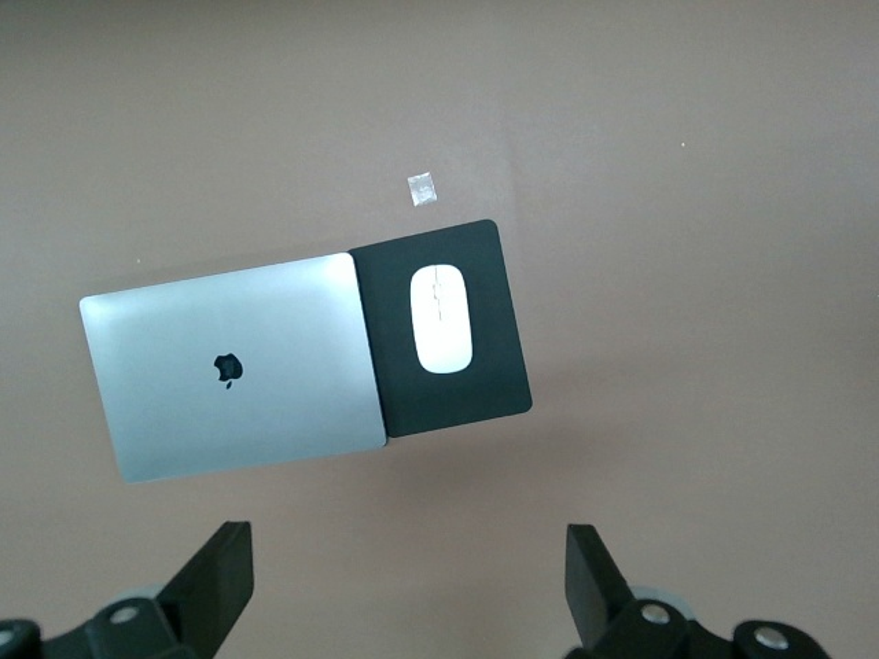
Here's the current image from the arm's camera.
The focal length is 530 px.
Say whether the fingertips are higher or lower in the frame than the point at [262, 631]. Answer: Higher
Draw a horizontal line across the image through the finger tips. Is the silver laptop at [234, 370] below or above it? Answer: Above
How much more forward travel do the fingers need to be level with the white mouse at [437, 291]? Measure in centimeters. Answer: 39.6
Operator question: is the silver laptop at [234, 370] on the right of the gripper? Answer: Nope
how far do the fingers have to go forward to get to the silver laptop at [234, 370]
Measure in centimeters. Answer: 39.6
